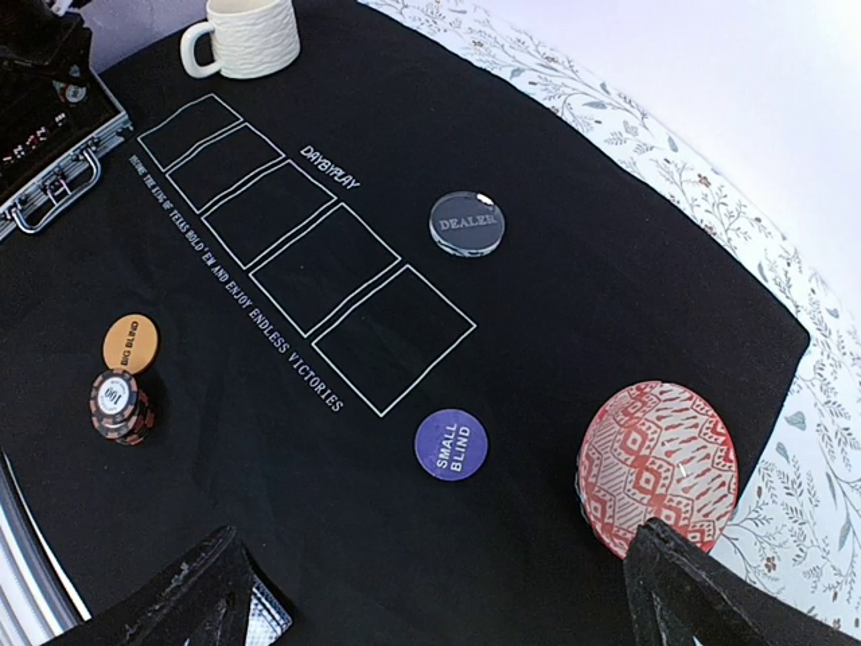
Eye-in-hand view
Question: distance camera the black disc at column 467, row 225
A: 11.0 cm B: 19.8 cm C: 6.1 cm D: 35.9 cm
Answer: D

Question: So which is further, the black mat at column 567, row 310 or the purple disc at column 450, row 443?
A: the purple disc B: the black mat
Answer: B

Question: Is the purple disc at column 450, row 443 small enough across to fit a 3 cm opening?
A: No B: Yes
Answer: A

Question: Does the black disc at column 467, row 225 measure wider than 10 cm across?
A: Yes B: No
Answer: B

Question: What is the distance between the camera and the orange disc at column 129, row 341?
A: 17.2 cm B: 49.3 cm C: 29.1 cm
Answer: C

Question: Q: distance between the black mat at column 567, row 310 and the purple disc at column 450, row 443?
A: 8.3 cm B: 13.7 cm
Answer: B

